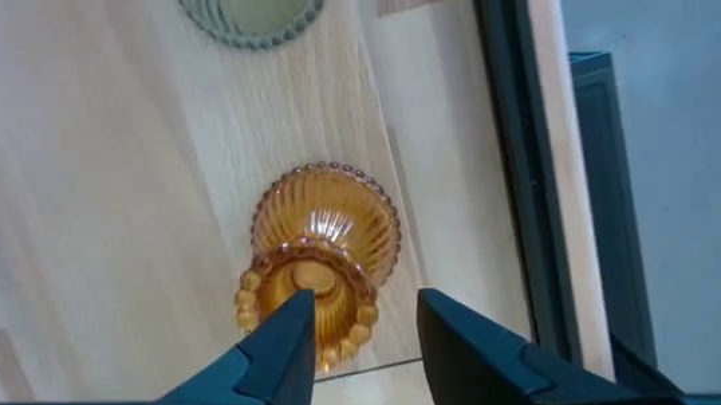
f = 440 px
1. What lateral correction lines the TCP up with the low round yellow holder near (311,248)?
left by 17 millimetres
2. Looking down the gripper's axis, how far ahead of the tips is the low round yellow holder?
15 millimetres
